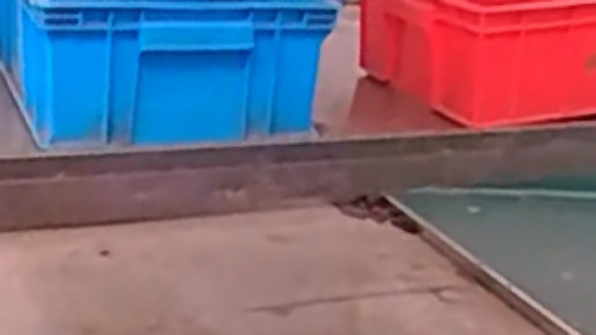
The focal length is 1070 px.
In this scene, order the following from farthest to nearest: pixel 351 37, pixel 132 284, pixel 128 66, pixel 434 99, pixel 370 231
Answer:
1. pixel 370 231
2. pixel 132 284
3. pixel 351 37
4. pixel 434 99
5. pixel 128 66

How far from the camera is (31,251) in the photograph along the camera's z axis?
5.823 feet

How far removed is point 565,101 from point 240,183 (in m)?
0.400

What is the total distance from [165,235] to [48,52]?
35.93 inches

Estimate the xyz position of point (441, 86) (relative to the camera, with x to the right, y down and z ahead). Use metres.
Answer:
(0.175, -0.098, 1.304)

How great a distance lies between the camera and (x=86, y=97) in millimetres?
1039

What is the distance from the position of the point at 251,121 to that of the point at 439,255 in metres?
0.884

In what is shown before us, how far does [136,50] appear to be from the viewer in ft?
3.388

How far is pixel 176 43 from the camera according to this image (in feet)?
3.422

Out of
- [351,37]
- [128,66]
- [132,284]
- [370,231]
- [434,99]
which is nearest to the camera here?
[128,66]

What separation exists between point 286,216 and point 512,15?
917 mm

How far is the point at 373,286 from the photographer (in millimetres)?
1823

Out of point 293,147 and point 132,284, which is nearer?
point 293,147

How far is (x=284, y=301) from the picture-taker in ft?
5.672

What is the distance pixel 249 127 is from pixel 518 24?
34.6 centimetres

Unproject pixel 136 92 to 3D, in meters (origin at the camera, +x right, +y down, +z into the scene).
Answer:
(-0.163, -0.075, 1.068)

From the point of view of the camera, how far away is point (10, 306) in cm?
160.6

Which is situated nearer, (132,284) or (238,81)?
(238,81)

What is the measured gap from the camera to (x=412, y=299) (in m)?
1.760

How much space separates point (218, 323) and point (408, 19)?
0.574 m

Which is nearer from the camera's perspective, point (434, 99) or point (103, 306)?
point (434, 99)

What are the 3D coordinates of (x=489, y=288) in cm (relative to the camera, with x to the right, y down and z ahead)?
(31.9, 20.2, 179.7)

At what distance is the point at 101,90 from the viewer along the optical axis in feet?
3.409
